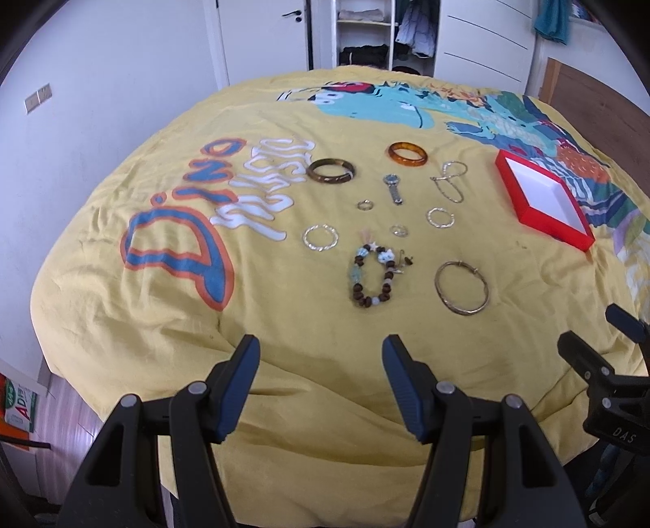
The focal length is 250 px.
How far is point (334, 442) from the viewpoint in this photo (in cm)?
15.9

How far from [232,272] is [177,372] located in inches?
4.75

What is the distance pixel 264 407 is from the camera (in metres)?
0.166

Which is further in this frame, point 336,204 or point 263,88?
point 263,88

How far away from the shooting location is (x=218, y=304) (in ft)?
0.775

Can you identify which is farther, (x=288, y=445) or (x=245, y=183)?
(x=245, y=183)

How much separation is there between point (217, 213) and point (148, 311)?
0.517 ft

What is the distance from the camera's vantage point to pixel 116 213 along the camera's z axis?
343 millimetres

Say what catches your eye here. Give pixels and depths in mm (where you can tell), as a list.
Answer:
- dark brown bangle (330, 171)
- beaded bracelet (372, 280)
- small watch (393, 188): 354 mm
- silver chain (449, 181)
- thin metal bangle (462, 293)
- amber bangle (407, 153)

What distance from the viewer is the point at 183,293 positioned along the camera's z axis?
23.8 centimetres

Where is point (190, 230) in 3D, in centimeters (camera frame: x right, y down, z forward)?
(-17.3, -5.7, 29.4)

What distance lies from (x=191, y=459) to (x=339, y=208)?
0.313 m

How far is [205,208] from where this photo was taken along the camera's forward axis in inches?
12.34

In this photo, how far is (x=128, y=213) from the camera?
339mm

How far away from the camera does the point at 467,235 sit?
0.967 ft

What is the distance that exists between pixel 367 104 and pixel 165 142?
23.11 inches

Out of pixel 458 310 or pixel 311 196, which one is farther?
pixel 311 196

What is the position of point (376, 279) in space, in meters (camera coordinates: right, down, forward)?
(0.056, 0.006, 0.252)
